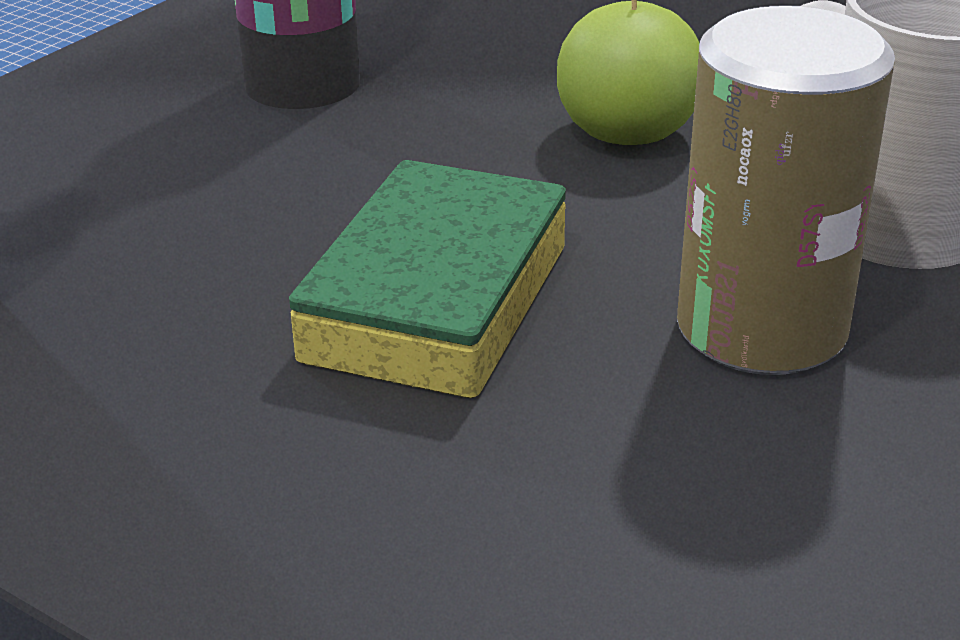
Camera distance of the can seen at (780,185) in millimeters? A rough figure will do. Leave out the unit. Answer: 486
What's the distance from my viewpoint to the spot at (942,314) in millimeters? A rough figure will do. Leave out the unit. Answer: 567
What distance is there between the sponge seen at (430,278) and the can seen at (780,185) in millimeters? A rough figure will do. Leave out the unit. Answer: 134
